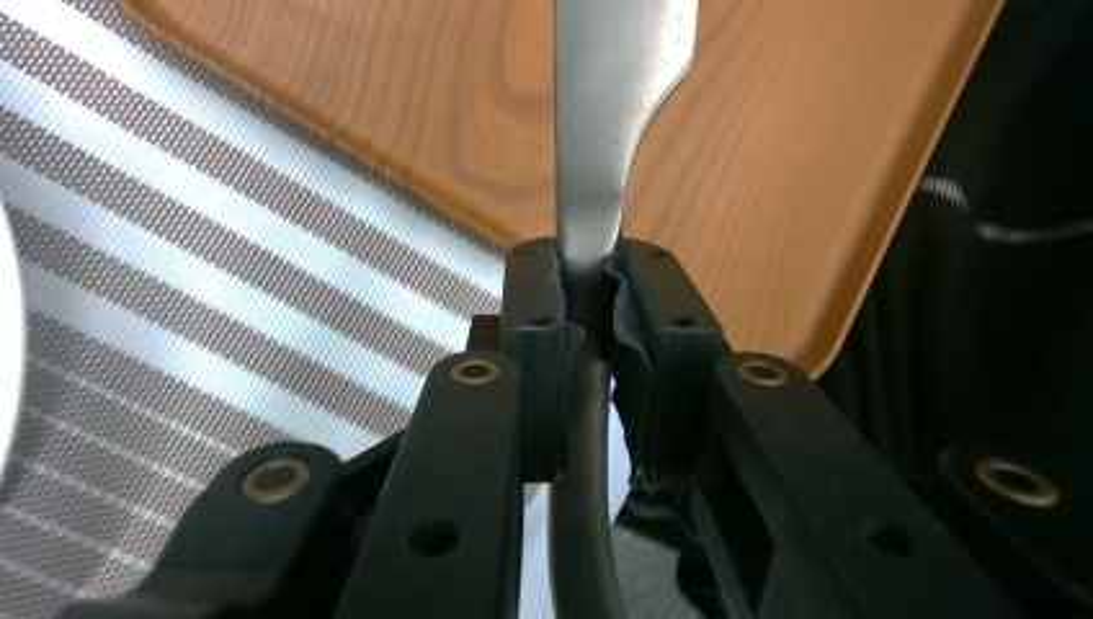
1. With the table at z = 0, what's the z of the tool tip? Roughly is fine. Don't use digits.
Eighty millimetres
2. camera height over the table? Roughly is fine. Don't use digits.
One hundred eighty-six millimetres
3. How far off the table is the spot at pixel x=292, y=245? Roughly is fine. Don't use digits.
Zero millimetres
